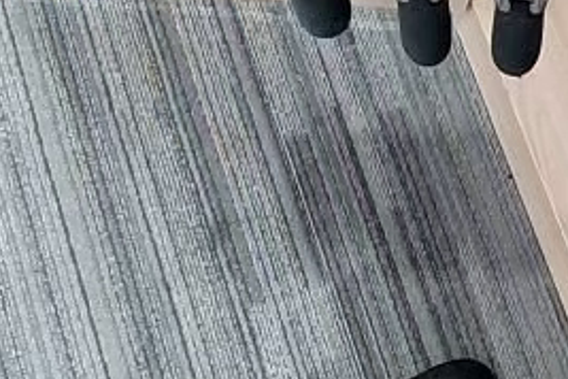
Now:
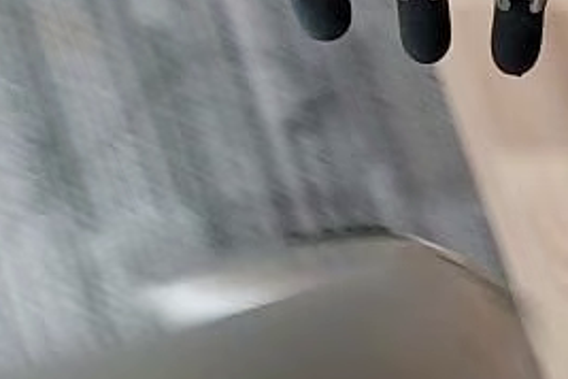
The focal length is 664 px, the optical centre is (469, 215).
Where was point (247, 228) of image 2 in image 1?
[367, 294]
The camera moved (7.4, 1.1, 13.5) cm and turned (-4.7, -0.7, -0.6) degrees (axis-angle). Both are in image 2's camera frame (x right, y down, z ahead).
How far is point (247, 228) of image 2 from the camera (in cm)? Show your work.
In image 1: (367, 294)
Lens distortion: small
Without the rotation = (367, 294) rotated by (4.7, 0.7, 0.6) degrees = (375, 238)
Parallax in x = 375 − 247 = 128 px
Pixels from centre = 375 − 469 = -94 px
Depth = (focal length × move right − pixels from centre × move ahead) / parallax = (664 × 7.4 − (-94) × 13.5) / 128 = (4913.6 − (-1269)) / 128 = 6182.6 / 128 = 48.3 cm
